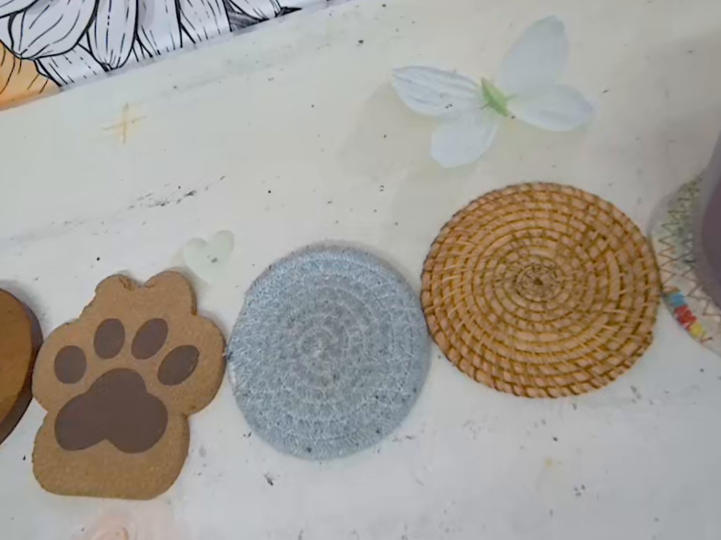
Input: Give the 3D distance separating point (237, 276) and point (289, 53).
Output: 16 cm
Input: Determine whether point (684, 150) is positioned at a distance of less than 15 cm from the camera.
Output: no
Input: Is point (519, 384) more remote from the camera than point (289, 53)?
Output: no
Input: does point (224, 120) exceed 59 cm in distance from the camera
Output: no
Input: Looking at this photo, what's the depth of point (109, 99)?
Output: 44 cm
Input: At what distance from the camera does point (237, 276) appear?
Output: 35 cm
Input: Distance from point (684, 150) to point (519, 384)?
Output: 14 cm
